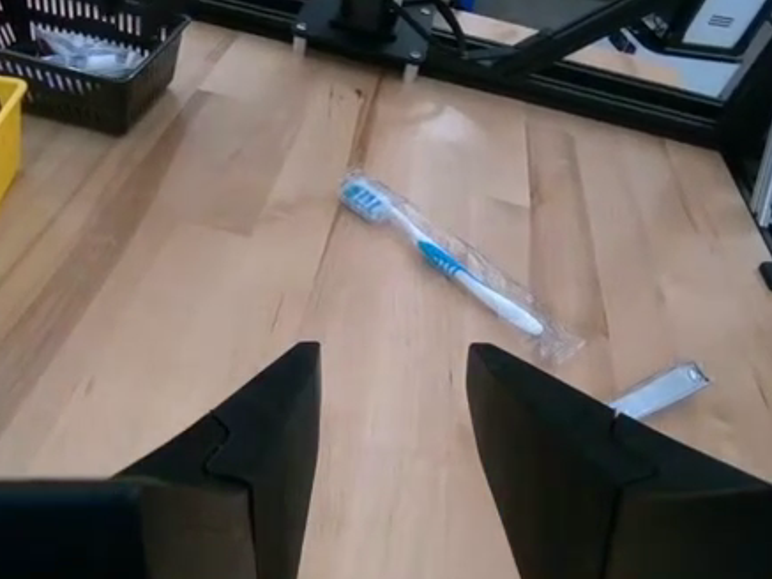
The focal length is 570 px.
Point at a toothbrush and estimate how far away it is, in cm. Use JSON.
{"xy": [363, 196], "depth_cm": 38.5}
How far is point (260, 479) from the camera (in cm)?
6.3
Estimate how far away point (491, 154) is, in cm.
47.0
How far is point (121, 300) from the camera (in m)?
0.308
